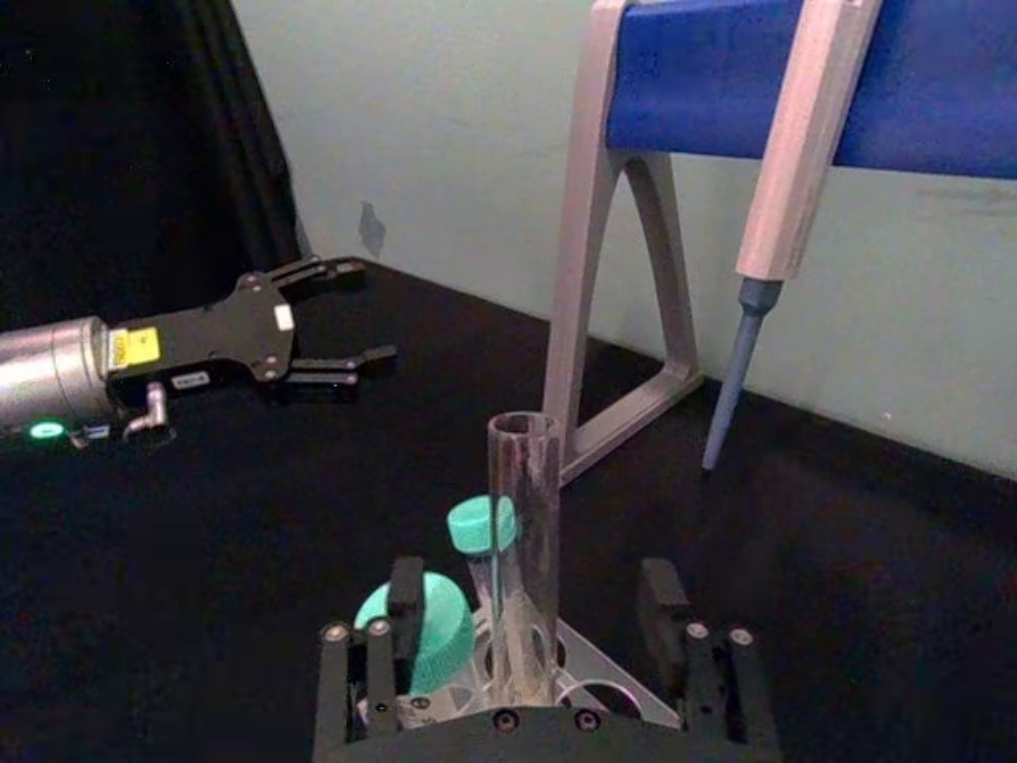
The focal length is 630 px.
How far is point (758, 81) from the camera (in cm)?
27.0
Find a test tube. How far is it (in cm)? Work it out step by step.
Pixel: (525, 444)
Edges: (491, 558), (558, 558)
Apparent size = 558 - 491 = 67 px
True size ~ 1.5 cm
Depth = focal length * true size / apparent size = 630 * 1.5 / 67 = 14.1 cm
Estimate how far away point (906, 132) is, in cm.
23.2
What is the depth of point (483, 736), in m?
0.10
